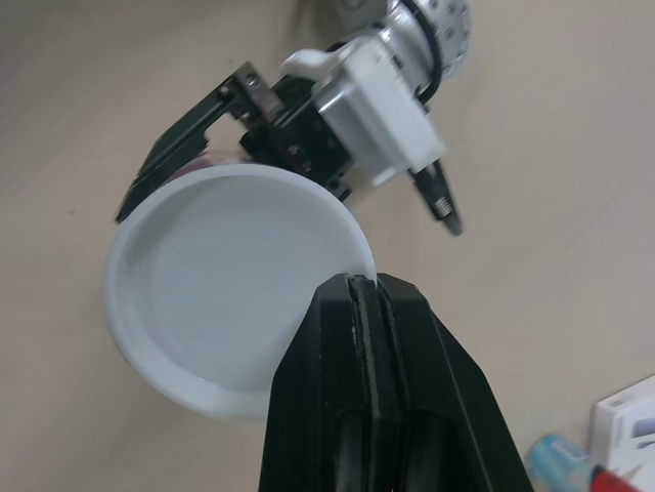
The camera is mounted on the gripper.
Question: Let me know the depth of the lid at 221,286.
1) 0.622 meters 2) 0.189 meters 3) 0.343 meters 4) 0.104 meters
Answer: 4)

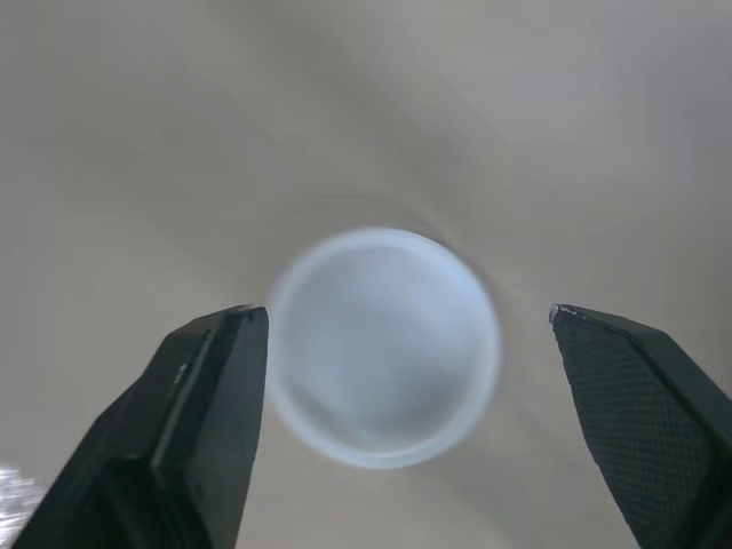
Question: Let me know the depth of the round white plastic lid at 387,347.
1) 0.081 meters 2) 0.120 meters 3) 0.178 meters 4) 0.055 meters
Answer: 2)

